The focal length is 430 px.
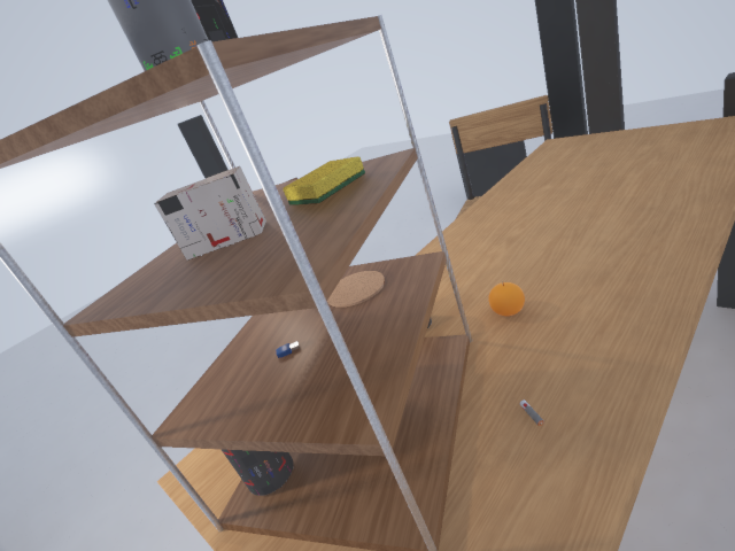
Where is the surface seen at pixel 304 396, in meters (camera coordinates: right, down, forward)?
(-0.074, 0.142, 0.510)

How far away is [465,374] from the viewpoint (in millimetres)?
728

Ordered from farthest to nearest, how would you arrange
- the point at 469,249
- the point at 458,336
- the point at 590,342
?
the point at 469,249, the point at 458,336, the point at 590,342

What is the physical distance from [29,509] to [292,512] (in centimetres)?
207.6

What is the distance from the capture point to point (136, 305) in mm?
439

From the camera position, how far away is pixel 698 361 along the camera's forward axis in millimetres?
1457

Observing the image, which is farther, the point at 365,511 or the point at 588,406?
the point at 588,406

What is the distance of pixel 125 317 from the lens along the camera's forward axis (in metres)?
0.421

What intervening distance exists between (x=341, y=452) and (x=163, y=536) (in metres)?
1.530

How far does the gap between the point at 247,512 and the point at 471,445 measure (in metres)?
0.329

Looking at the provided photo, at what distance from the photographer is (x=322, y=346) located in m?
0.591

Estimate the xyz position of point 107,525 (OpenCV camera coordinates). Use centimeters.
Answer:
(-101.7, 97.7, 169.7)

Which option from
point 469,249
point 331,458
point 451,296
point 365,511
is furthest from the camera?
point 469,249

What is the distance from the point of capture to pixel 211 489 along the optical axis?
0.694 m

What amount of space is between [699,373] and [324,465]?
1385 mm

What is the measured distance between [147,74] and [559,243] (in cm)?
92.0

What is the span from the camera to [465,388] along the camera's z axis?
2.302 feet

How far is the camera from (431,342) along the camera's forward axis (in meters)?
0.808

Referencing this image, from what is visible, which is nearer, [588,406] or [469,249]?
[588,406]

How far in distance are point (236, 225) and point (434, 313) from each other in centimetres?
52.1

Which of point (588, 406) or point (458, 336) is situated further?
point (458, 336)

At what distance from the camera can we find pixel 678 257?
0.809 metres

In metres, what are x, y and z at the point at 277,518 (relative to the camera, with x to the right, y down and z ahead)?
(-0.122, 0.330, 0.589)
